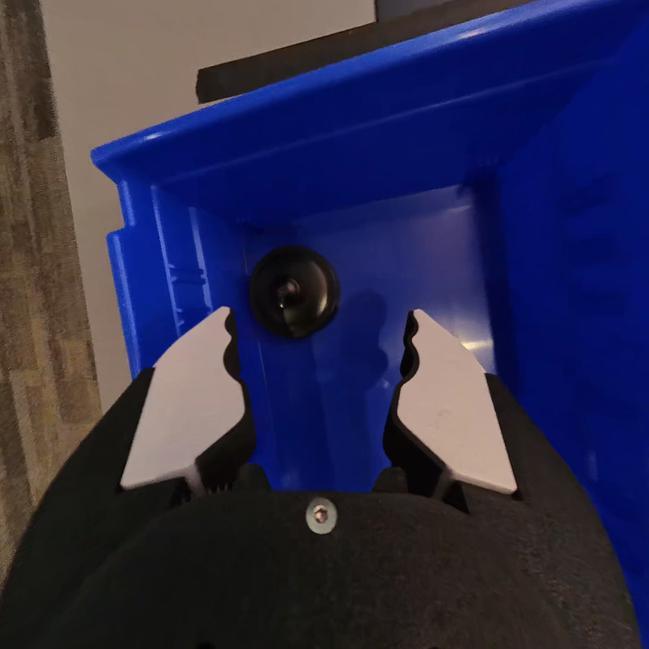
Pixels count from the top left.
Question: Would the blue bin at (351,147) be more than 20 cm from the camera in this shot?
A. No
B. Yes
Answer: A

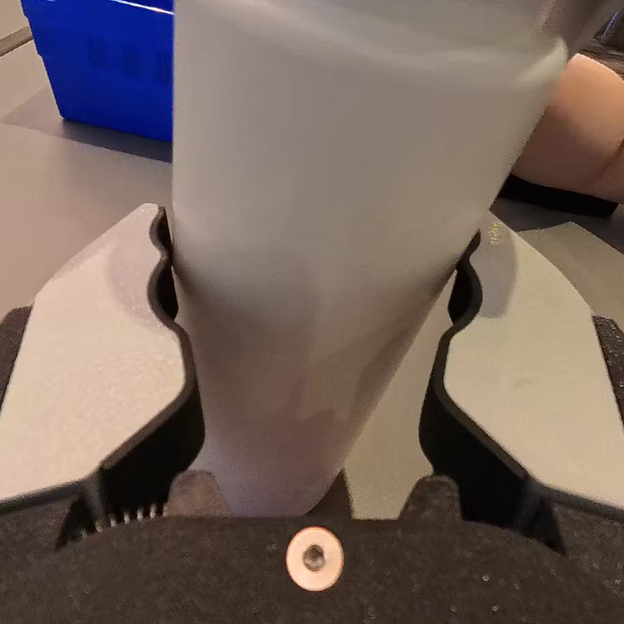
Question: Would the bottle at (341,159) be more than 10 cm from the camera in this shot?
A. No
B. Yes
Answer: A

